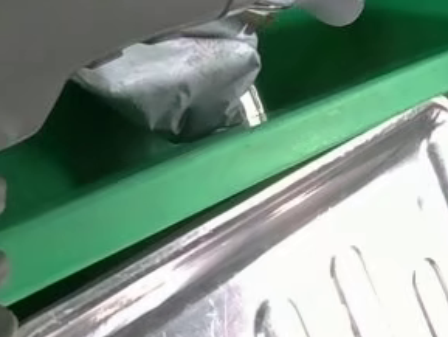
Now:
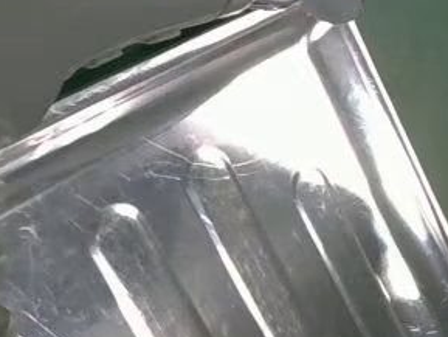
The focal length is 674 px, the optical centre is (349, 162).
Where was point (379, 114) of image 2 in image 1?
out of view
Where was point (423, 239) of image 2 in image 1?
out of view
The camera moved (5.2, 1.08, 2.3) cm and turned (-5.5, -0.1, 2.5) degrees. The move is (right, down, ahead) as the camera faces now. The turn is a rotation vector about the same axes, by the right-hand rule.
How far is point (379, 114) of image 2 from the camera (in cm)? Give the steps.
Match in image 1: out of view, so can't triangulate
Depth ≈ 31.7 cm
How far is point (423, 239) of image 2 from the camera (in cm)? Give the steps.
Match in image 1: out of view, so can't triangulate
Depth ≈ 32.7 cm
